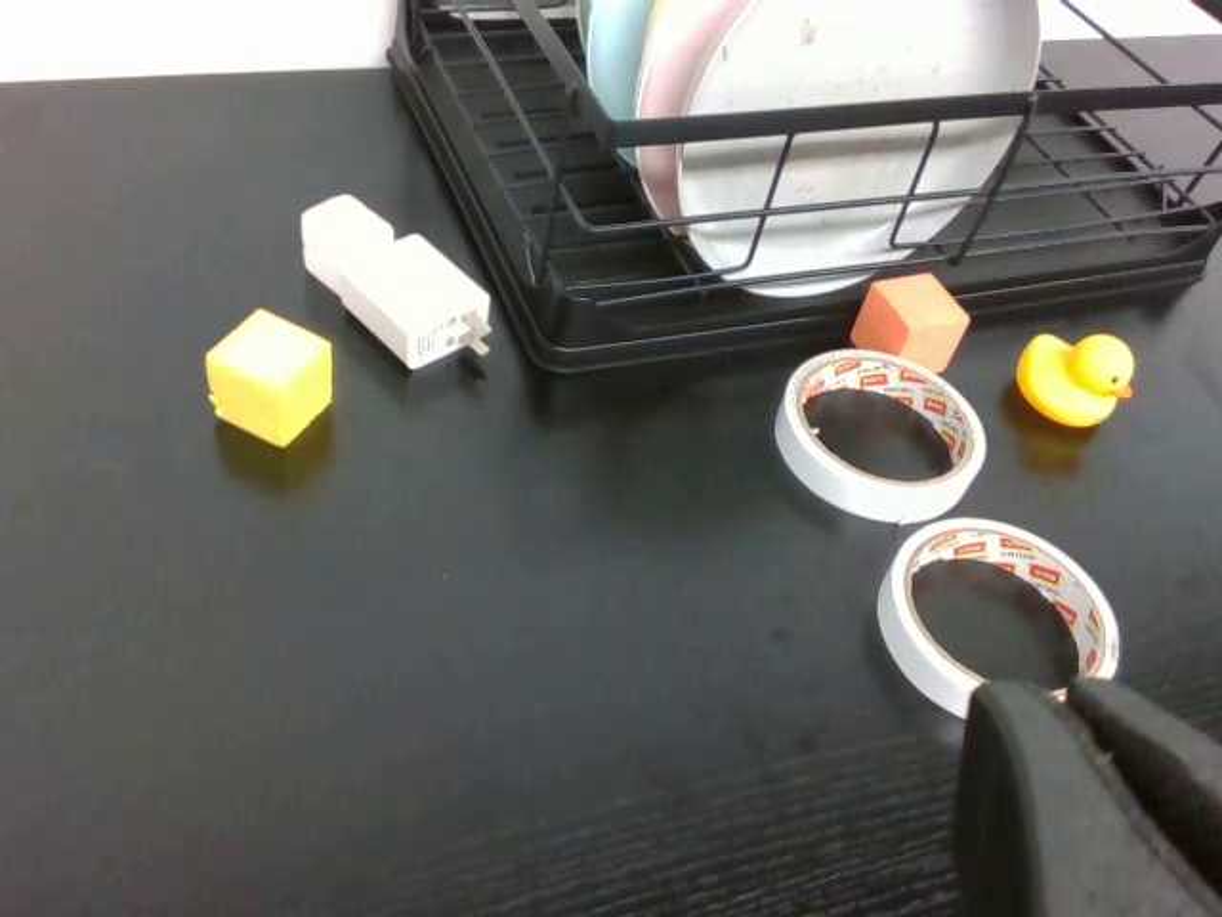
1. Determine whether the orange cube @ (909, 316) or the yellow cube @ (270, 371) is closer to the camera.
The yellow cube.
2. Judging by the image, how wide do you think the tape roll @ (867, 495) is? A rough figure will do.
9 centimetres.
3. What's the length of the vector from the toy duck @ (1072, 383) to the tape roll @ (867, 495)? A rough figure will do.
14 centimetres.
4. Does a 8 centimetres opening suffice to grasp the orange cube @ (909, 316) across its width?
Yes.
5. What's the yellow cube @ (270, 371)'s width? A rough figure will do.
6 centimetres.
